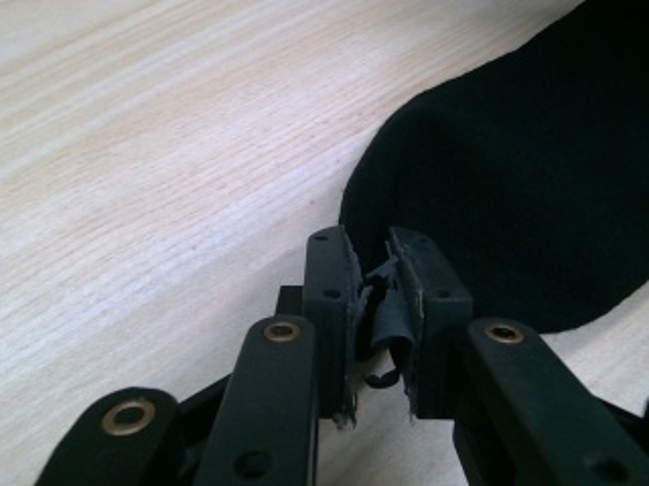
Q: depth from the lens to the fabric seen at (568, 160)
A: 13 cm.
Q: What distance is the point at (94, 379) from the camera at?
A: 10 cm.
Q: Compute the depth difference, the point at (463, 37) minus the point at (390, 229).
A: 5 cm.
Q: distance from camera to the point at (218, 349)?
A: 11 cm.
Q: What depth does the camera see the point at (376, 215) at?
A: 11 cm.
